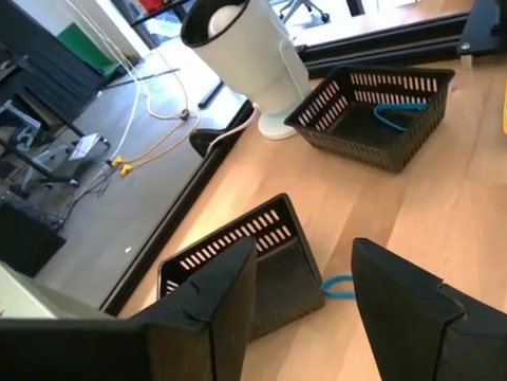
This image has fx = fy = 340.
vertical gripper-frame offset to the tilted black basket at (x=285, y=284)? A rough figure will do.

14 centimetres down

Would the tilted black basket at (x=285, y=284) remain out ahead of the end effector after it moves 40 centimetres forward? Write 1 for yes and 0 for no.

0

